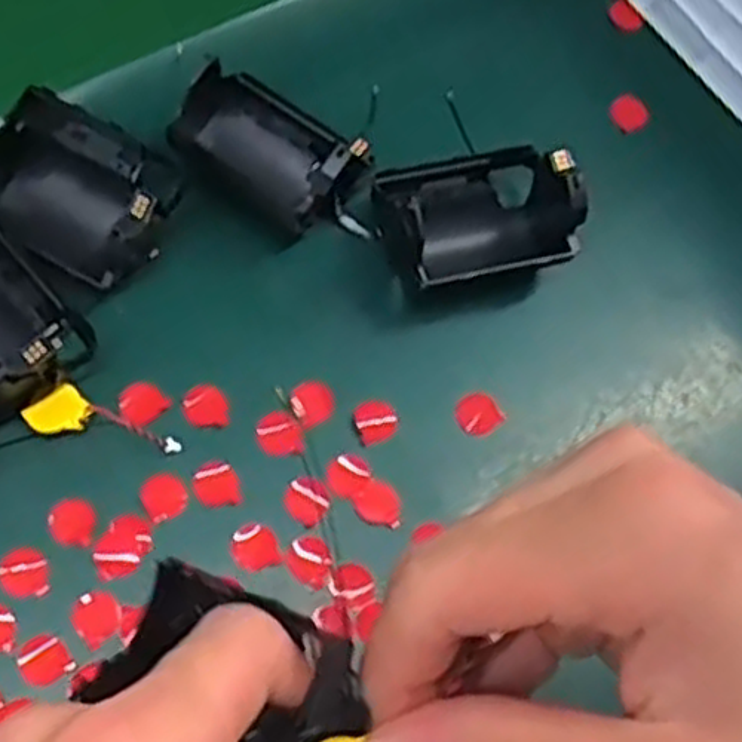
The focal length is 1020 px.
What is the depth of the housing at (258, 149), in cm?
40.2
